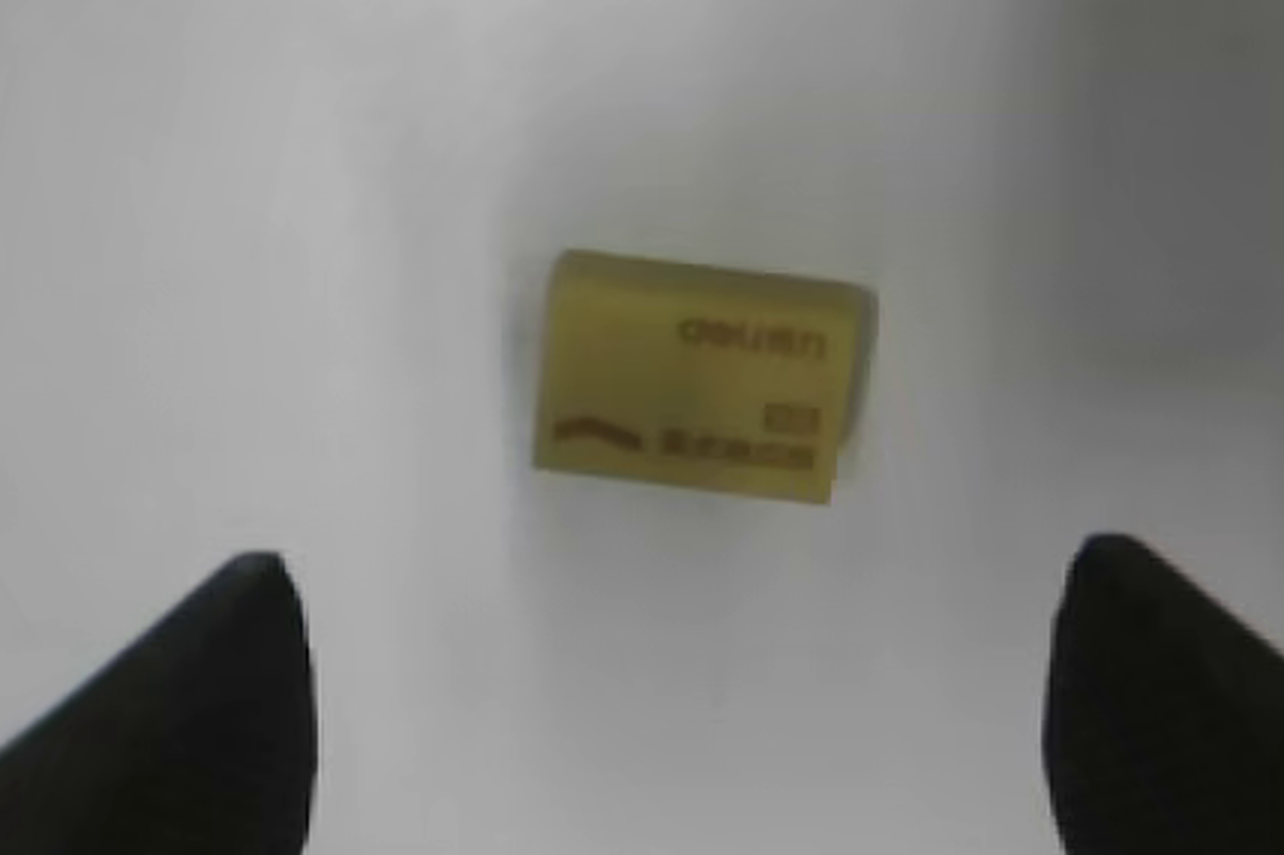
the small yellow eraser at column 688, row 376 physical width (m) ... 0.03
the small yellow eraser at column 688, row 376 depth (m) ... 0.15
